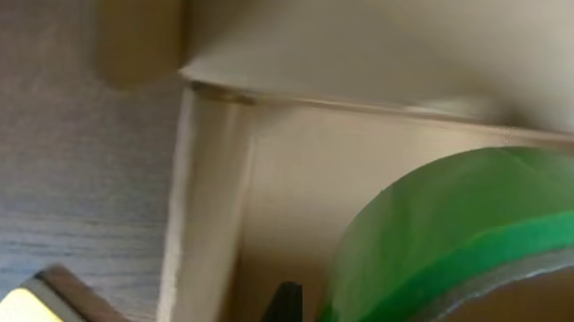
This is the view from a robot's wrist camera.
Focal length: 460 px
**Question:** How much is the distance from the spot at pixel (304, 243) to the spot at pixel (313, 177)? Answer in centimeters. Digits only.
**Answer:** 3.2

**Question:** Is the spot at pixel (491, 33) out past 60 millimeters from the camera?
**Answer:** yes

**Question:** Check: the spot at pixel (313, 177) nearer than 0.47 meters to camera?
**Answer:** yes

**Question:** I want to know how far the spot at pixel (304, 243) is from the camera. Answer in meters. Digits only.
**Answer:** 0.221

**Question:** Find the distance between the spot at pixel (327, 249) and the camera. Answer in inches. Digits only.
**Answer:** 8.7

